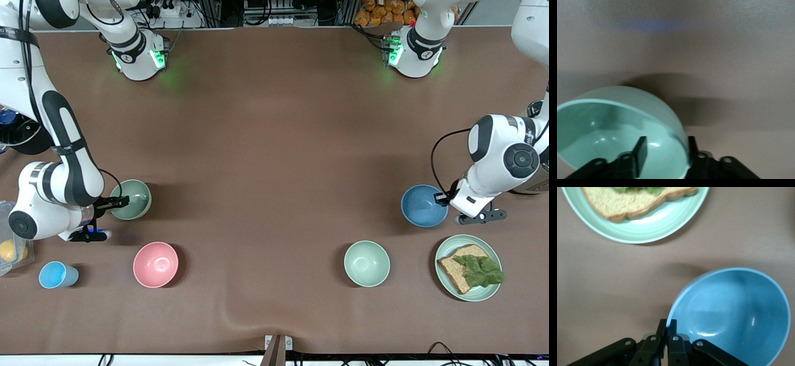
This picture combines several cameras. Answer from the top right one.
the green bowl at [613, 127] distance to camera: 0.17m
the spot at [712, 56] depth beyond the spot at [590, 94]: 0.02m
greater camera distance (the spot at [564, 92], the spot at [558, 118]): The spot at [564, 92]
